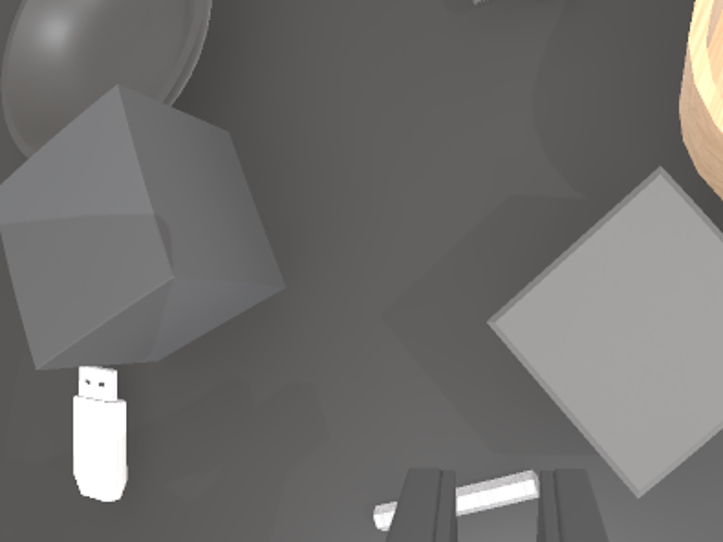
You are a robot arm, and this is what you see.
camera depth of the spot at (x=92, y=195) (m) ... 0.15
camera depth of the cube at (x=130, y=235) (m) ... 0.15
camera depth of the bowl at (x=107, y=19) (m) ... 0.21
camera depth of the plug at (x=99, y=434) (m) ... 0.20
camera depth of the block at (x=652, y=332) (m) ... 0.11
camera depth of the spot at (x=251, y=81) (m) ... 0.19
